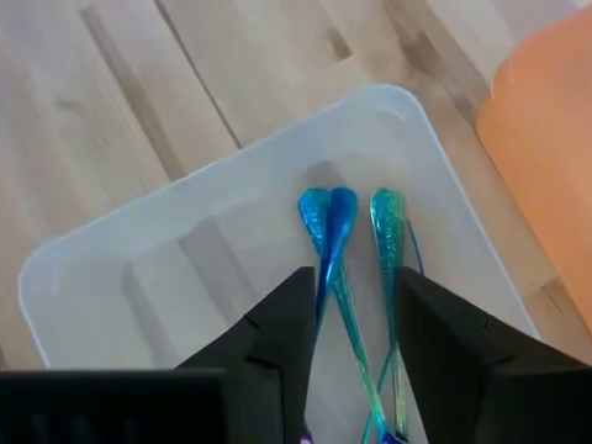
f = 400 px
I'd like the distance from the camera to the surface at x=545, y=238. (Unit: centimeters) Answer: 21.8 centimeters.
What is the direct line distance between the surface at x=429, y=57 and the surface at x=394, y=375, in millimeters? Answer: Just about 184 millimeters.
